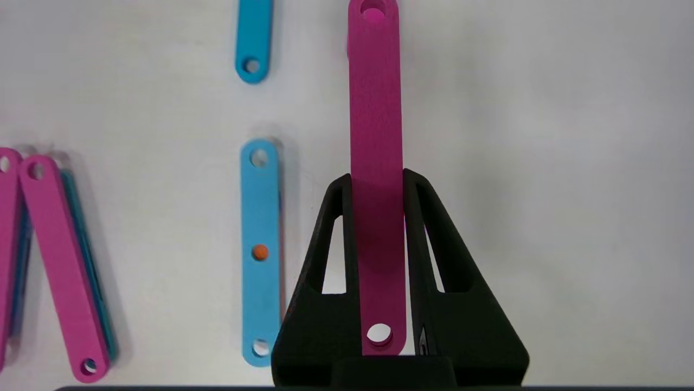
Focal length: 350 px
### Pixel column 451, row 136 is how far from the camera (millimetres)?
193 millimeters

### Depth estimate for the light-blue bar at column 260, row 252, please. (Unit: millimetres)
189 millimeters

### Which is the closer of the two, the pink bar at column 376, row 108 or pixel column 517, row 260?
the pink bar at column 376, row 108

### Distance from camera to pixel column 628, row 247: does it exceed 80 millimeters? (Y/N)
Y

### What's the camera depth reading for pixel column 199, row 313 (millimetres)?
199 millimeters

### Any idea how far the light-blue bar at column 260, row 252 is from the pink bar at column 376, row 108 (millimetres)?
101 millimeters

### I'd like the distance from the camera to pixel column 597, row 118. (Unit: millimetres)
189 millimeters

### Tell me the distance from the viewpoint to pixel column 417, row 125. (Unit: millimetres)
194 millimeters

